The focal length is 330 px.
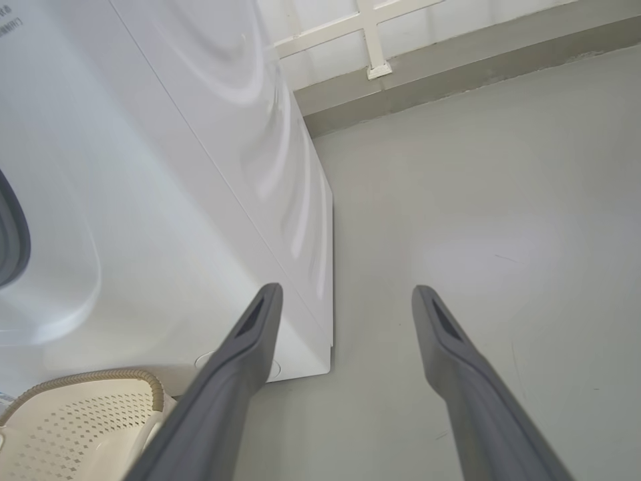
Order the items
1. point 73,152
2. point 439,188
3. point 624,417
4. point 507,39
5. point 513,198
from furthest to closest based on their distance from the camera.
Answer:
point 507,39 → point 439,188 → point 513,198 → point 624,417 → point 73,152

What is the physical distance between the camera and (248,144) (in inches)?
12.77

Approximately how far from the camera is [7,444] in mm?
411

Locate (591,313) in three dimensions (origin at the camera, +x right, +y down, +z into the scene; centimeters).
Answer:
(30.8, 8.3, 34.9)

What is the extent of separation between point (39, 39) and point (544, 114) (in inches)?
30.39

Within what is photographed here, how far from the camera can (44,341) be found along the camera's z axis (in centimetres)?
36.8

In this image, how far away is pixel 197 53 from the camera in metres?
0.269

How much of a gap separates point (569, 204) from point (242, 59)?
0.490 meters

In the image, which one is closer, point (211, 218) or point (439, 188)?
point (211, 218)

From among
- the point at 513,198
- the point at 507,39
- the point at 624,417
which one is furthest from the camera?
the point at 507,39

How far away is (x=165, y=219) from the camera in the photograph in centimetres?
23.7

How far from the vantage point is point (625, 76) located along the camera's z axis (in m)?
0.617

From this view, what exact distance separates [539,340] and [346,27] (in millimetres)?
786

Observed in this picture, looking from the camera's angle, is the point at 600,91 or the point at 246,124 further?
the point at 600,91

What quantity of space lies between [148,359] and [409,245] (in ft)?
1.294

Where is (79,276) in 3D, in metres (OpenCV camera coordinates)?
(-0.221, 0.034, 0.306)

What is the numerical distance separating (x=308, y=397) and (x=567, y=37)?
0.930 metres

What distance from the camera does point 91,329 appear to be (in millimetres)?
343

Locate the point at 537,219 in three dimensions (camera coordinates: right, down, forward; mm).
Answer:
(323, -31, 467)

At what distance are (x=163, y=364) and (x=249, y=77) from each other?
1.138 ft

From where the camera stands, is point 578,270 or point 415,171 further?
point 415,171

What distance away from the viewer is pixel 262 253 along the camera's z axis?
0.307 m

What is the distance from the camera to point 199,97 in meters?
0.257
